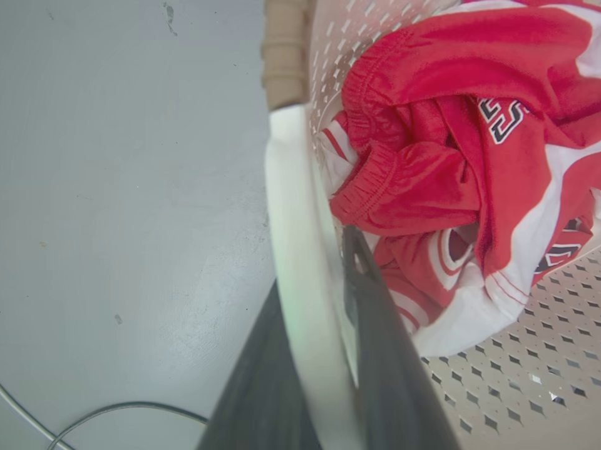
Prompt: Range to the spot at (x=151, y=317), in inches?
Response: 17.5 in

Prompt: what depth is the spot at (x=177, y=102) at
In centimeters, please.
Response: 40.1 cm

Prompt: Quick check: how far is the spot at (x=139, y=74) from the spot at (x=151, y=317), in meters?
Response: 0.318 m

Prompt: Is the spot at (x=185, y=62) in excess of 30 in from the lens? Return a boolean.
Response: false

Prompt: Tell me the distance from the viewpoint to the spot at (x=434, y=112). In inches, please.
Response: 6.1 in

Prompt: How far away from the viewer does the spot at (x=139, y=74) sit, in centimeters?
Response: 39.5 cm

